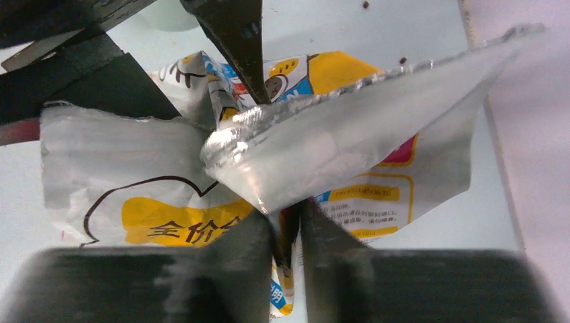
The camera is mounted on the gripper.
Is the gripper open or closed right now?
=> It looks closed on the wrapper.
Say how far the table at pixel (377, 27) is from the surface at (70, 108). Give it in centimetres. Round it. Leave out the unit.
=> 40
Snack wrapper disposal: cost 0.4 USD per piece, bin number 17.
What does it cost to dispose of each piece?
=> It costs 0.4 USD per piece.
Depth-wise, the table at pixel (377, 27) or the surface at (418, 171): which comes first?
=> surface at (418, 171)
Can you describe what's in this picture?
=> A crumpled silvery wrapper with yellow, blue and red printing is seen up close among dark gripper parts, above a pale surface.
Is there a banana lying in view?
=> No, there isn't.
